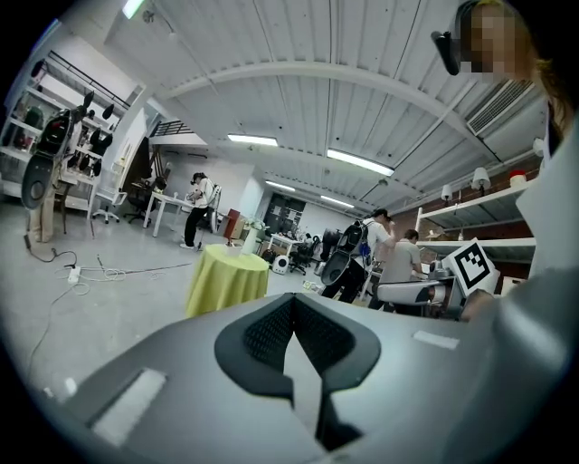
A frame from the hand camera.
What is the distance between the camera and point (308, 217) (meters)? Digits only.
5.13

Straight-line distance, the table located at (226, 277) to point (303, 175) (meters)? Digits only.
4.26

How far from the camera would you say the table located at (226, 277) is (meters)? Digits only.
0.75

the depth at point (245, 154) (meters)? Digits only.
4.04

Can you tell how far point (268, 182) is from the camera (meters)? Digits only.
4.94

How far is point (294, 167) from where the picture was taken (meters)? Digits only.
4.04

